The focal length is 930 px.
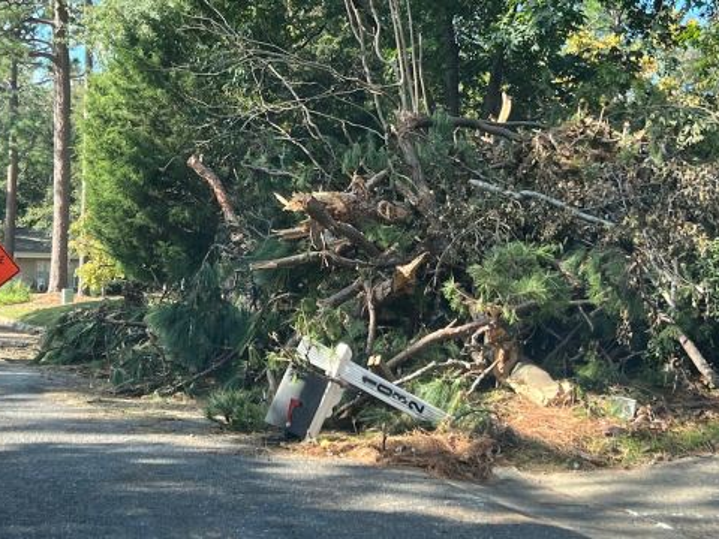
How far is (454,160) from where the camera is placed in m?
10.6

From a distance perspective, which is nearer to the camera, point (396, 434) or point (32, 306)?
point (396, 434)

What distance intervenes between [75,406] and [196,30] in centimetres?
806

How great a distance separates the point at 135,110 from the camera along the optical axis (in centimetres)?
1808

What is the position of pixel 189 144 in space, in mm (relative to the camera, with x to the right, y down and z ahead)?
(-3085, -2270, 16984)

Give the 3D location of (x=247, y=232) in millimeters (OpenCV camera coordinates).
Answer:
(-1461, -481, 12249)

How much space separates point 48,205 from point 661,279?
55.9 m

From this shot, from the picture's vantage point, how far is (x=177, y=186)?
18580mm

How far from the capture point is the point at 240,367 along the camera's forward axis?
414 inches

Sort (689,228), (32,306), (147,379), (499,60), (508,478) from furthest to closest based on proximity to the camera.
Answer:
(32,306), (499,60), (147,379), (689,228), (508,478)

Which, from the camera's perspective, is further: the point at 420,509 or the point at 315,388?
the point at 315,388

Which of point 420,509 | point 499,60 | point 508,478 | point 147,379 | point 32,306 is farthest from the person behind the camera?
point 32,306

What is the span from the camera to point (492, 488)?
746 cm

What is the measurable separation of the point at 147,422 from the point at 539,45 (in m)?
7.83

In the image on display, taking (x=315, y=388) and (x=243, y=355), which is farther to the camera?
(x=243, y=355)

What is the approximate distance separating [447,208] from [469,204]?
0.82ft

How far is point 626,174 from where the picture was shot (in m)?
9.80

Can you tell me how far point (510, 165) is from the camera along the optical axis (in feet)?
35.4

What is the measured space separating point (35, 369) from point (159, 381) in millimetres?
3405

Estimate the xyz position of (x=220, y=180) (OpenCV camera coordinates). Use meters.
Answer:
(-2.07, -1.33, 14.01)

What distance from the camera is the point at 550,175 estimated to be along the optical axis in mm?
10201

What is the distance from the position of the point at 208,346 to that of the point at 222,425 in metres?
1.96

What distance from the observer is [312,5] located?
1608 cm
